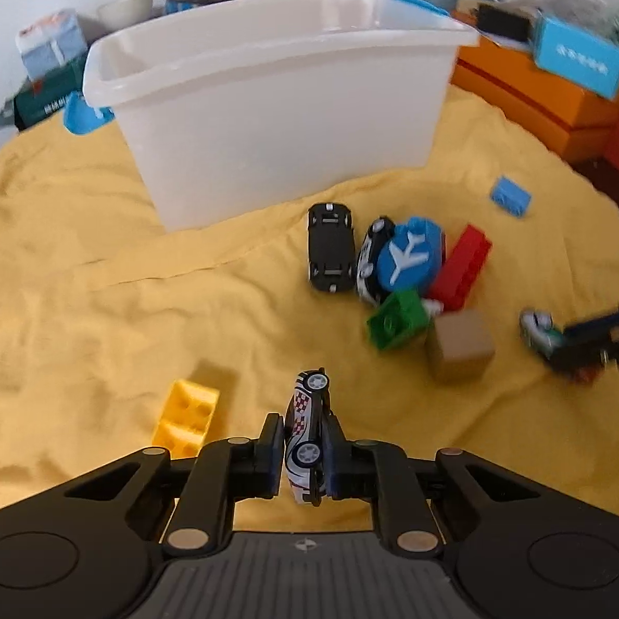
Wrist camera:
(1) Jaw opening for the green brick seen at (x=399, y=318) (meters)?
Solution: 0.025 meters
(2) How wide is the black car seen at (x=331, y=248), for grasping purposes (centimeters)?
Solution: 3.1 centimeters
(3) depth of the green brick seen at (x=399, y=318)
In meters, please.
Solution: 0.203 meters
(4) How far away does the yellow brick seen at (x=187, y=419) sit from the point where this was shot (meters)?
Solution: 0.184 meters
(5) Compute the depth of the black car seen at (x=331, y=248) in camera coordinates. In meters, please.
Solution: 0.243 meters
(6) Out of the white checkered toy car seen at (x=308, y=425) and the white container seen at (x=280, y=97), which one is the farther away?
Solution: The white container
